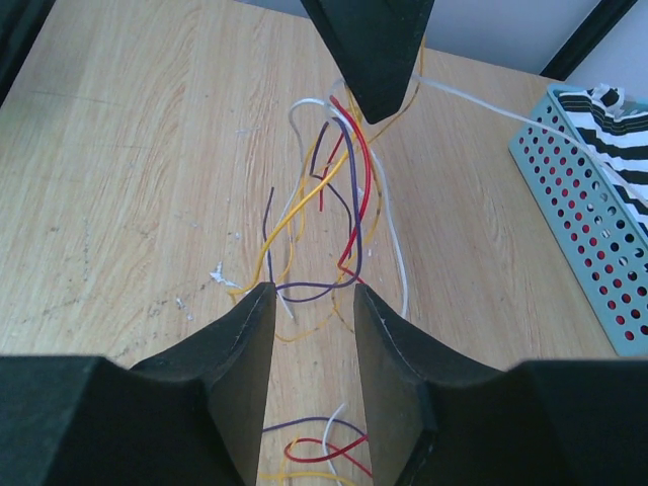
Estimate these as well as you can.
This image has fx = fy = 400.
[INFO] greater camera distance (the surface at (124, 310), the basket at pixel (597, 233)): The basket at pixel (597, 233).
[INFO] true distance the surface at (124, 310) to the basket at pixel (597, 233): 416 millimeters.
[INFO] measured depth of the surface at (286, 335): 290 millimeters.
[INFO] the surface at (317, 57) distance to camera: 484 millimeters.
